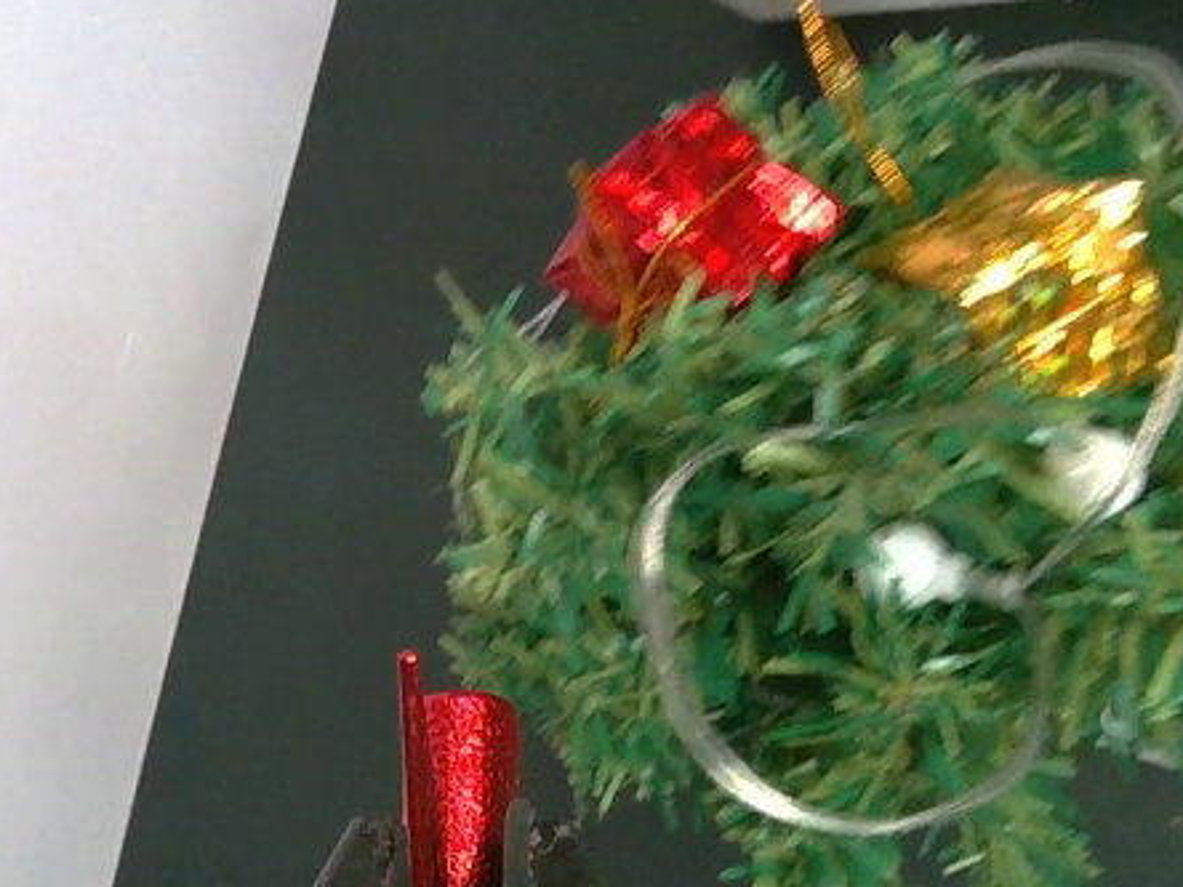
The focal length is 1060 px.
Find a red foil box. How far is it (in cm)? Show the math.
Pixel: (688, 198)
Opposite edges: (595, 317), (761, 152)
Size in the image = sqrt((761 - 595)^2 + (317 - 152)^2) = 234 px
Physical size ≈ 3.9 cm
Depth = focal length * physical size / size in the image = 1060 * 3.9 / 234 = 17.7 cm
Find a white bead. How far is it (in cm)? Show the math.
Pixel: (1085, 462)
Opposite edges: (1090, 429), (1098, 508)
Size in the image = sqrt((1098 - 1090)^2 + (508 - 429)^2) = 79 px
Physical size ≈ 1.3 cm
Depth = focal length * physical size / size in the image = 1060 * 1.3 / 79 = 17.4 cm
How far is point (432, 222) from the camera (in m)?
0.573
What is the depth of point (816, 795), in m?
0.193
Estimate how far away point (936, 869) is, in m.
0.382
